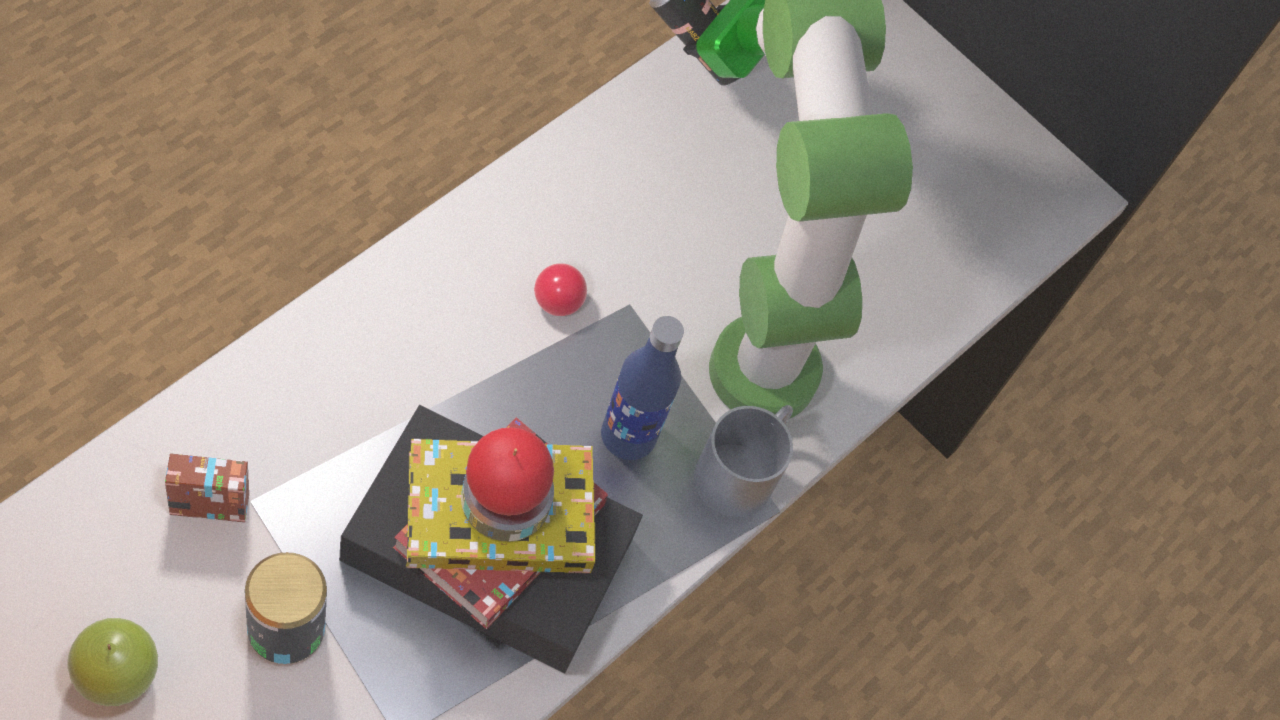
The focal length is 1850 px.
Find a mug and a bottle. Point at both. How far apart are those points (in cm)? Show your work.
Mug: pixel (748, 455), depth ≈ 195.1 cm
Bottle: pixel (644, 393), depth ≈ 180.3 cm
Difference across the image ≈ 12.9 cm
Depth difference = 195.1 − 180.3 = 14.8 cm
Distance = √(difference across the image² + depth difference²) = √(12.9² + 14.8²) = 19.6 cm
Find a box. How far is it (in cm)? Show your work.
Position in the image: (207, 487)
Edge pixels: (165, 483), (248, 492)
Span in pixels = √((248 − 165)² + (492 − 483)²) = 83 px
Real span ≈ 7.8 cm
Depth = focal length × real span ÷ span in pixels = 1850 × 7.8 ÷ 83 = 173.9 cm
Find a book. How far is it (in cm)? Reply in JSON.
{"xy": [472, 550], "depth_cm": 172.4}
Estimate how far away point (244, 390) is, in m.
1.90
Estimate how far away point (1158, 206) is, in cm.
311.7
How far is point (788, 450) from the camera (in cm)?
187.2
